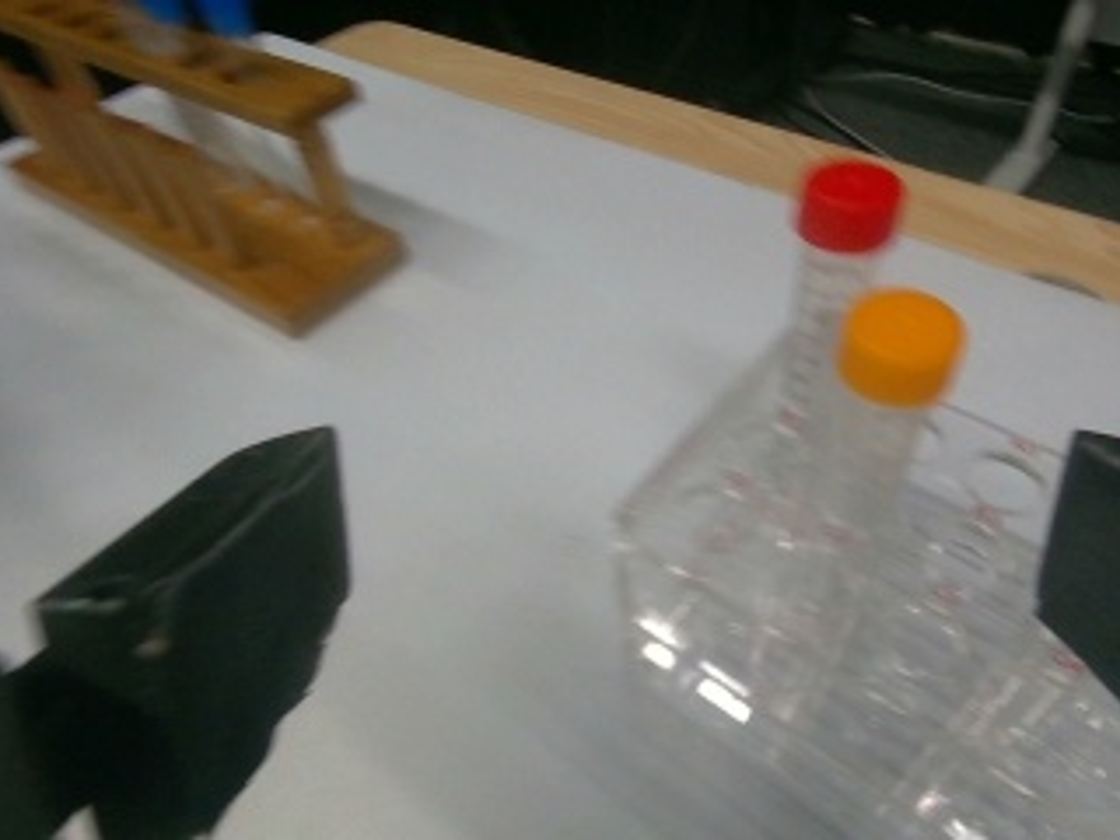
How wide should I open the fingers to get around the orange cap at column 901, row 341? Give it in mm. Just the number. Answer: 19
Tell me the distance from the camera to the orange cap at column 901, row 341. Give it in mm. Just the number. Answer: 129
